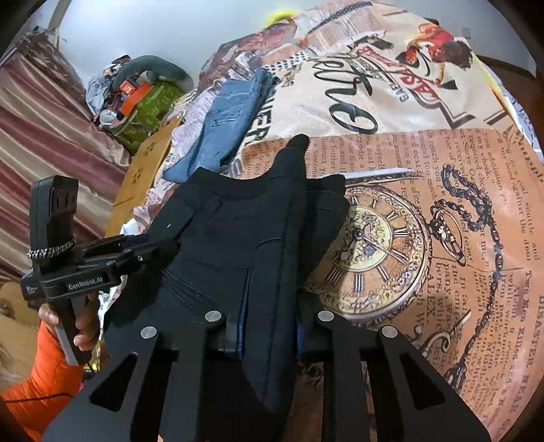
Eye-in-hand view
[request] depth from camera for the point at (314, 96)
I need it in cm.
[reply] 24 cm
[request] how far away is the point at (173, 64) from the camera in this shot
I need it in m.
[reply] 1.14 m
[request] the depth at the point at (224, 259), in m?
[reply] 0.16 m
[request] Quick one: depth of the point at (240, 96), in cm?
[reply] 42 cm
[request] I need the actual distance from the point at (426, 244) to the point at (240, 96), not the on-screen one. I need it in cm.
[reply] 46 cm
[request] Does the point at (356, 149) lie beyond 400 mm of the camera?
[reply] no
